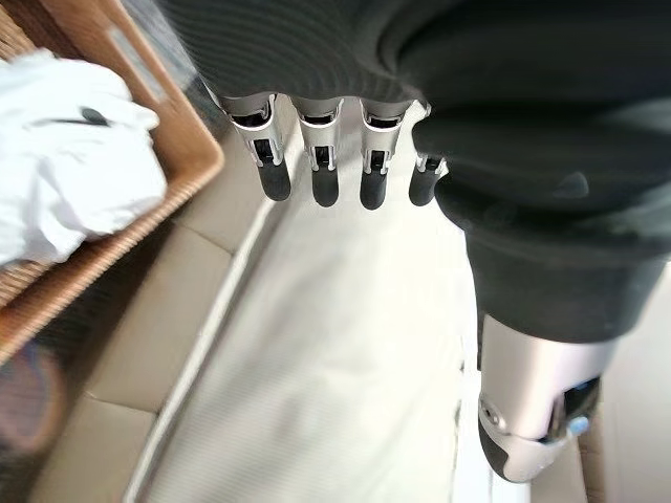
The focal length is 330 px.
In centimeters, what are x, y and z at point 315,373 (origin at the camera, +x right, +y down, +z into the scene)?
(-3.1, 12.1, 37.5)

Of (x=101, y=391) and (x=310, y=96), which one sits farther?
(x=101, y=391)

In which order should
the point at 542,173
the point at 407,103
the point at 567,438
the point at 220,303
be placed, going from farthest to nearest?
the point at 220,303
the point at 407,103
the point at 567,438
the point at 542,173

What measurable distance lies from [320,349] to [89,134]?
0.322 meters

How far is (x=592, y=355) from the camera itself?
0.064 metres

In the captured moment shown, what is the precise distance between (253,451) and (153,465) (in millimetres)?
110

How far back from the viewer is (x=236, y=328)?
1.339 ft

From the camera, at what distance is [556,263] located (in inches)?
2.14

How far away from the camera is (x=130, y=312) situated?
0.383m

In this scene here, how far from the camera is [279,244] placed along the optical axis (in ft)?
1.512

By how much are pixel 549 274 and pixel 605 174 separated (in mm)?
17

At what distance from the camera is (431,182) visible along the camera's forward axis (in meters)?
0.142

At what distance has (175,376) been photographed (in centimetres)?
37.8

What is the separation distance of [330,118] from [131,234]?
1.113ft

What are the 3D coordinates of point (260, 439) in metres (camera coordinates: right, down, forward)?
(-0.085, 0.178, 0.340)

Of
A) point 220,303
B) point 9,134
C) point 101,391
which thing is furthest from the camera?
point 220,303

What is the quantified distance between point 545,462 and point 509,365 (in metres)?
0.035

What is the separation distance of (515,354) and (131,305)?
0.429 m

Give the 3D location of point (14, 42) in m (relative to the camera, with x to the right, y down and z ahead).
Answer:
(-0.368, -0.254, 0.357)

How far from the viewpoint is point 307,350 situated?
0.384m

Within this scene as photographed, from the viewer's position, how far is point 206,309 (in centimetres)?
41.3

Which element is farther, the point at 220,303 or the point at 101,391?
the point at 220,303

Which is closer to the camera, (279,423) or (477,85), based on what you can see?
(477,85)
